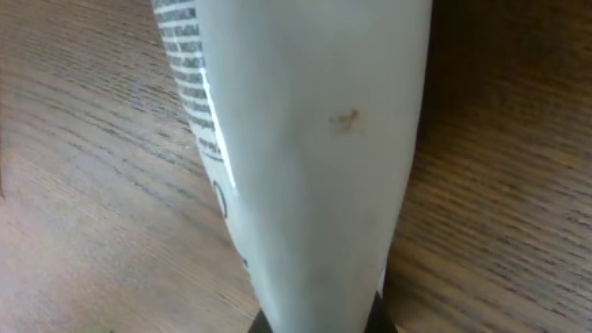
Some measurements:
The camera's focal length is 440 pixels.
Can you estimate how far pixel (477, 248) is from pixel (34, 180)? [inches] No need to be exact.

8 inches.

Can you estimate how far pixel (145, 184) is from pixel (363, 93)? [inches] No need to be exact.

5 inches.

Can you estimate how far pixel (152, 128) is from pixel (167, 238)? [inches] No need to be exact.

2 inches.

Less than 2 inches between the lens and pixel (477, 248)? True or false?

False.

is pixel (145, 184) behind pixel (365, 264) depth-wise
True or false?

True.

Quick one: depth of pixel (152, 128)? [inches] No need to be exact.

6 inches.

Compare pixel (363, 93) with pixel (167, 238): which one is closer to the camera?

Pixel (363, 93).

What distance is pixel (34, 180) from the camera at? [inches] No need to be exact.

8 inches.

